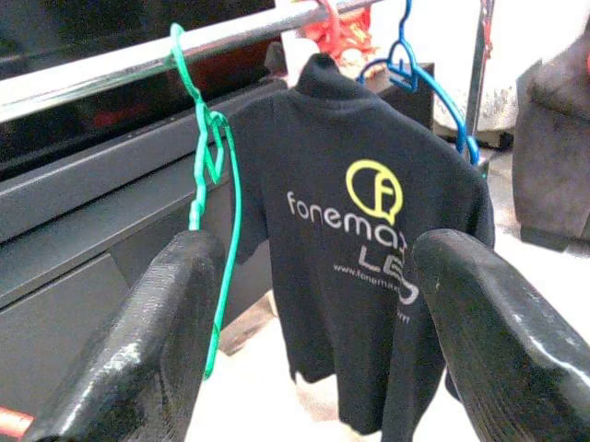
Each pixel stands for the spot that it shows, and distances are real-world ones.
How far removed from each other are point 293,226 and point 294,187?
73 mm

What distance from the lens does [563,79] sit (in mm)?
920

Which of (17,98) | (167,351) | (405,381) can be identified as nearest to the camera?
(167,351)

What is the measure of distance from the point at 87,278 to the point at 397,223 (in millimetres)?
491

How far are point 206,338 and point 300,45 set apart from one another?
1.100 metres

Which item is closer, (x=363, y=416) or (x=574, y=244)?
(x=363, y=416)

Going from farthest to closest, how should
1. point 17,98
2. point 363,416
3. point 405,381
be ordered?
point 363,416 → point 405,381 → point 17,98

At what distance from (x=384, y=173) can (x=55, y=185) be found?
625mm

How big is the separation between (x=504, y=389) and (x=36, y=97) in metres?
0.294

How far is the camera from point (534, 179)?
1.073m

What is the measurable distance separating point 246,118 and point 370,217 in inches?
7.92

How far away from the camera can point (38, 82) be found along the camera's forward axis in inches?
9.49

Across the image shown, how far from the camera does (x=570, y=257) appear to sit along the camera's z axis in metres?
1.148

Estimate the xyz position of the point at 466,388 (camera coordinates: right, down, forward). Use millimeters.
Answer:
(35, 35, 78)

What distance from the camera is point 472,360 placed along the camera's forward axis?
0.075 metres

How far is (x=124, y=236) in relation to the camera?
62.6cm

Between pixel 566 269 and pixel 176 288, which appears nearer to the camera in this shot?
pixel 176 288

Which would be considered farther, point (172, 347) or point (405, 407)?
point (405, 407)

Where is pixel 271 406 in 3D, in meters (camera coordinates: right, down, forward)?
(-0.068, 0.450, 0.904)

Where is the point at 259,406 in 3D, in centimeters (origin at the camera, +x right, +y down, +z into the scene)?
(-9.7, 45.0, 90.4)

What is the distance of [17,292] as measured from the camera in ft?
1.776

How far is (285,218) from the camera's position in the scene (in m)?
0.536

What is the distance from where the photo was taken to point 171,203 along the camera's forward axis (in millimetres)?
676
